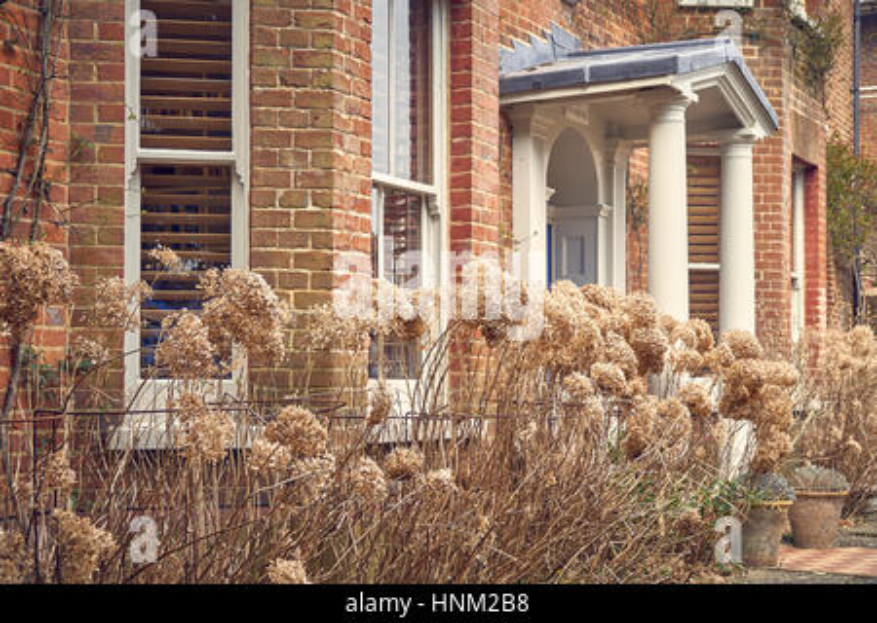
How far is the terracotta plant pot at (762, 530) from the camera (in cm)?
702.3
